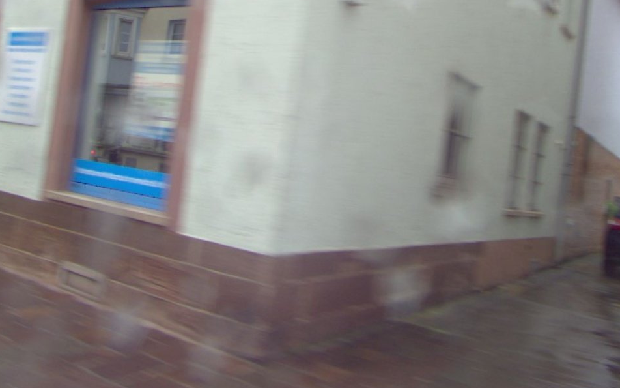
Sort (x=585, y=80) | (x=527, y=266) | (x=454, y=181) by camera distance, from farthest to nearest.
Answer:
(x=585, y=80), (x=527, y=266), (x=454, y=181)

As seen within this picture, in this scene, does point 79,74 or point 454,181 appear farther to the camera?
point 454,181

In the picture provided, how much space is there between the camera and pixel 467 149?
7.74 meters

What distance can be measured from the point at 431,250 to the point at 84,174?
3.59 meters

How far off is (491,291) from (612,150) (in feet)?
31.0

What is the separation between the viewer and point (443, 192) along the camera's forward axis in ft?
22.7

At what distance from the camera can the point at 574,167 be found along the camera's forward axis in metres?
12.7

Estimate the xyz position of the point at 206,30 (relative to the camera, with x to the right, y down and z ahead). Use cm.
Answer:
(-79, -121, 483)

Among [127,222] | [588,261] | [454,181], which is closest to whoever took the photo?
[127,222]

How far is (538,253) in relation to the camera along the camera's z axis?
11002 millimetres

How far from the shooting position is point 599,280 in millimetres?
11500

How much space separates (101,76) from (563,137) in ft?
28.2

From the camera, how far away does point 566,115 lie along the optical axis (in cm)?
1161

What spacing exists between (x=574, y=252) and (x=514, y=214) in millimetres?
5125

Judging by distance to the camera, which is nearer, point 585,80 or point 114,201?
point 114,201

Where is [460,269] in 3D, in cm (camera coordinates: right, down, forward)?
(178, 85, 779)

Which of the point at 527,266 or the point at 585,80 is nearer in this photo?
the point at 527,266

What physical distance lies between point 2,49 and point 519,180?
731 cm

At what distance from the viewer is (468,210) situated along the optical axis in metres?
7.75

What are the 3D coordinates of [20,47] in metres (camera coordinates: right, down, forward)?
(-2.87, -1.39, 6.15)

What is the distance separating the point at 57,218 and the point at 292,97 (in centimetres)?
264

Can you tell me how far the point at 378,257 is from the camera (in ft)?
19.1

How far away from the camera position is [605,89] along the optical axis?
14.6 m
